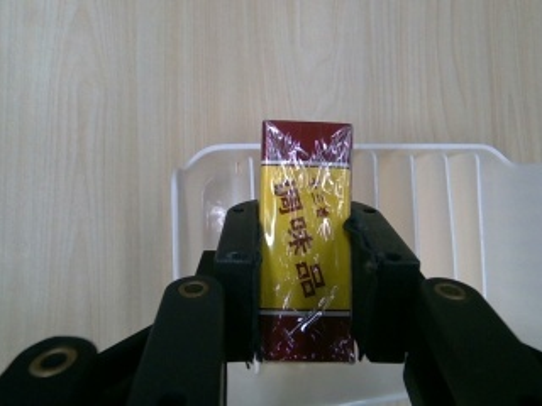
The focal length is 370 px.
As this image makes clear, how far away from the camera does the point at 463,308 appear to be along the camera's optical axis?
0.07 meters

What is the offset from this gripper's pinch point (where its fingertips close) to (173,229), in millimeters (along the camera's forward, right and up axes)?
(144, -75, -12)

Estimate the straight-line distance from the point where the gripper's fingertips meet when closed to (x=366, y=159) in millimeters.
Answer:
191

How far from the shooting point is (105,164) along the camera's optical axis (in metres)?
0.25

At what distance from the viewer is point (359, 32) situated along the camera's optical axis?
29.7 centimetres

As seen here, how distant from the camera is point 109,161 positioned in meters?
0.25

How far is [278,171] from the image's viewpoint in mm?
93

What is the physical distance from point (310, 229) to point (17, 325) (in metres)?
0.24

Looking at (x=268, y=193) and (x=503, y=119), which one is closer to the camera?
(x=268, y=193)

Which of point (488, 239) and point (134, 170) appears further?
point (488, 239)

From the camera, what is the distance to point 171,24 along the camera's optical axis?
0.871 feet

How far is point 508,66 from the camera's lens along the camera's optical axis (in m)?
0.33

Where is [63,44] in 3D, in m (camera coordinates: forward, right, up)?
(0.249, -0.143, 0.109)

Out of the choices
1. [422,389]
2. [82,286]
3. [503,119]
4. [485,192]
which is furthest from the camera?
[503,119]

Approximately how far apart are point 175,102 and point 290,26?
4.26 inches

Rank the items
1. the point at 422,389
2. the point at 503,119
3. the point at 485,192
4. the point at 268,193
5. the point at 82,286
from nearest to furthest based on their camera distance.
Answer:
the point at 422,389
the point at 268,193
the point at 82,286
the point at 485,192
the point at 503,119

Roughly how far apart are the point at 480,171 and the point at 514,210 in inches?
1.50

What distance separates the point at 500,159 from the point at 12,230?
34.0 cm

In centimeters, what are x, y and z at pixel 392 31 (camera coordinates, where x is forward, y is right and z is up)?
(30.4, 10.0, 14.2)

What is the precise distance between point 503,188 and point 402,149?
88 mm

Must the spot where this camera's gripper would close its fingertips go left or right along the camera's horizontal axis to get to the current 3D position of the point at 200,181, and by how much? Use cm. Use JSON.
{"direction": "left", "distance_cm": 5.7}

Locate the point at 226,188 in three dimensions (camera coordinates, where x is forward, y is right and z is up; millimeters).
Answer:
(268, -33, 10)

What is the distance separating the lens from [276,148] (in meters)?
0.09

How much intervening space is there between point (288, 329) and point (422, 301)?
0.108 feet

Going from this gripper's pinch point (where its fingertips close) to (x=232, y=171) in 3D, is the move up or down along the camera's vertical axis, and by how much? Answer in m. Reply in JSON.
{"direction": "up", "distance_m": 0.029}

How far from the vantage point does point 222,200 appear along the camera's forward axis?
267 millimetres
